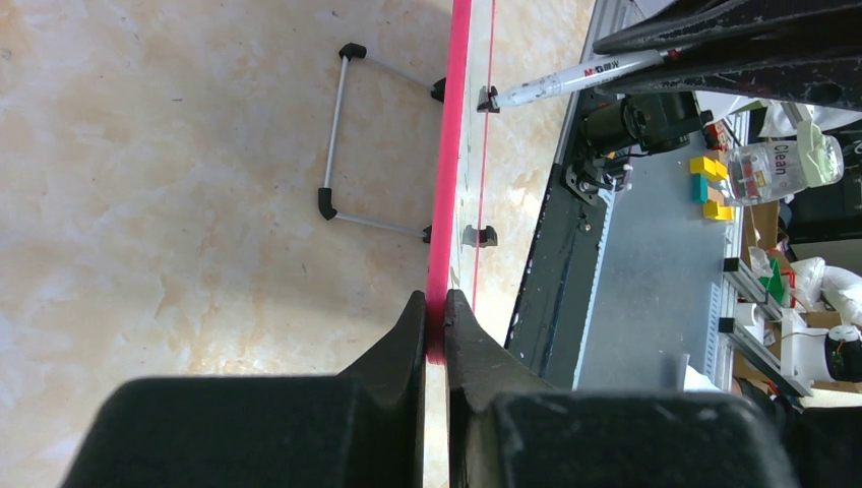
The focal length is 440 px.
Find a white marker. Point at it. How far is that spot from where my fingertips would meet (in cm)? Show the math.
Where the fingertips would meet: at (438, 301), depth ~ 14.9 cm
White marker: at (581, 76), depth ~ 18.3 cm
Ahead = object depth - fingertip depth = 18.3 - 14.9 = 3.4 cm
Right of the fingertips ~ 6.0 cm
Down from the fingertips ~ -8.9 cm
Straight-line distance = sqrt(ahead**2 + right**2 + down**2) = sqrt(3.4**2 + 6.0**2 + (-8.9)**2) = 11.3 cm
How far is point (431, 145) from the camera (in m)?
0.428
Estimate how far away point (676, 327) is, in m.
0.704
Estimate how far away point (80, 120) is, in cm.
26.2
